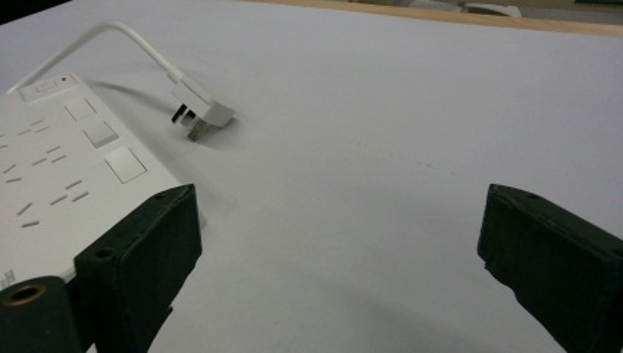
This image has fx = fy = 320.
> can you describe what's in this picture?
a white power strip with its cord and plug lies on a white surface, with two dark gripper fingers at the sides of the view.
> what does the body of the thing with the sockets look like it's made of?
white plastic
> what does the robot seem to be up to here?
maybe getting ready to grab a plug
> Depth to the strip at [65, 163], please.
18.2cm
